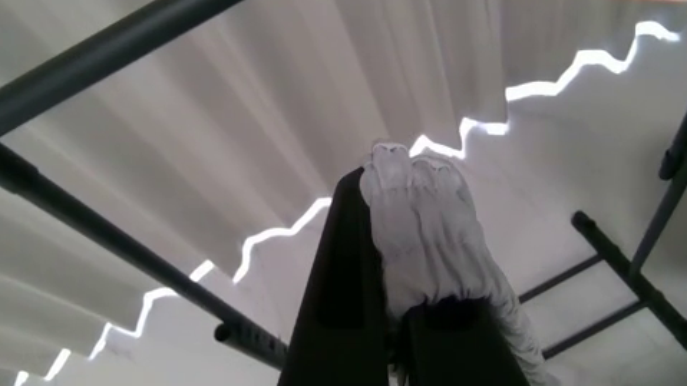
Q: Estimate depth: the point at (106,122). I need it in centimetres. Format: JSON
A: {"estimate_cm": 101.3}
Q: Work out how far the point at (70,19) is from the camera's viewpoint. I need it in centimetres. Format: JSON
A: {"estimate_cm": 82.7}
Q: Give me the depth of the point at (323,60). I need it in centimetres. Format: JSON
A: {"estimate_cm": 111.4}
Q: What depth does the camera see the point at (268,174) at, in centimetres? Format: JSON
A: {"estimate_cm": 132.6}
